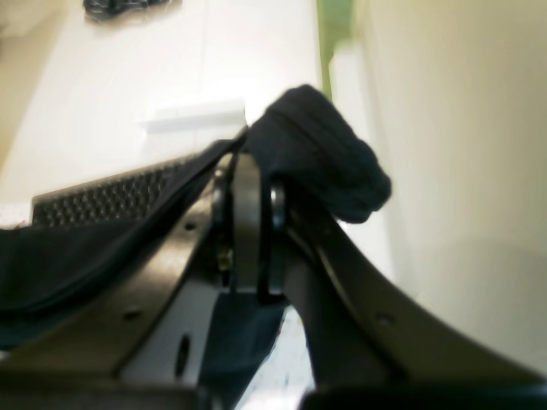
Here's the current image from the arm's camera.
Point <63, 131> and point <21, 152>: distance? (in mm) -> Approximately 91 mm.
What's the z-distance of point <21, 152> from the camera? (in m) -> It's about 0.595 m away.
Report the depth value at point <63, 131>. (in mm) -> I'd say 609 mm.
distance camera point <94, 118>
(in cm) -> Maybe 61.7 cm.
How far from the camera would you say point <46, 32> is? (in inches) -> I'd say 29.3 in.
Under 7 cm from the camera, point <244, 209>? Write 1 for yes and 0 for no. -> 0
